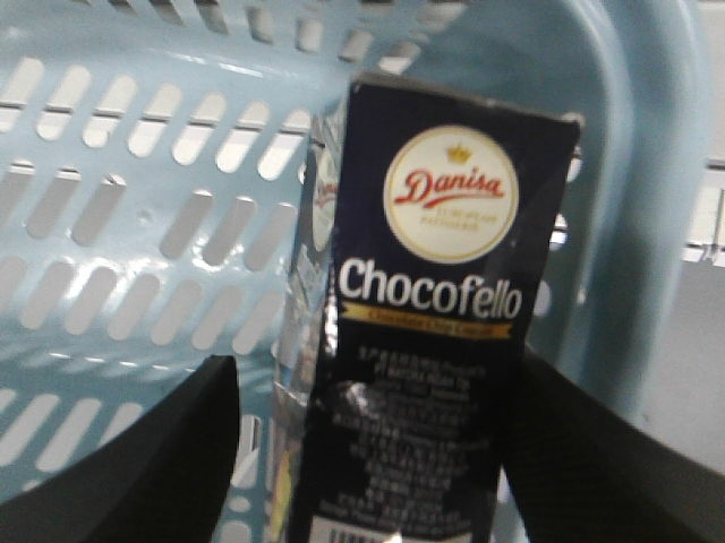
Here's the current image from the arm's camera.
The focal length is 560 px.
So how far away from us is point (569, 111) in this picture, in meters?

Around 0.131 m.

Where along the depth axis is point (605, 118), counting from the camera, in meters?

Around 0.119 m.

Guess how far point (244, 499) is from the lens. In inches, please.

Around 7.9 in.

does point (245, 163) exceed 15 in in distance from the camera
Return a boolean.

False

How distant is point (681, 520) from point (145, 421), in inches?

Around 2.9 in.

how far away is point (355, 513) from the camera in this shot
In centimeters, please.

Around 10.3 cm.

